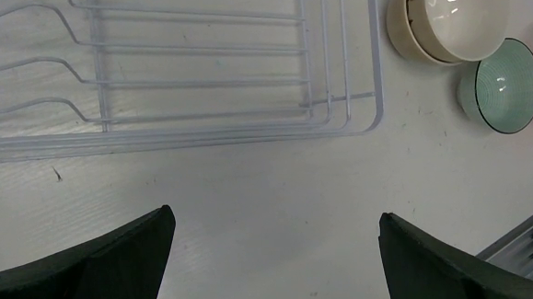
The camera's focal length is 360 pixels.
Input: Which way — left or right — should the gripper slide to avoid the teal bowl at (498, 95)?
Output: left
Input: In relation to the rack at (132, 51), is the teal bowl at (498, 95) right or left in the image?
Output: right
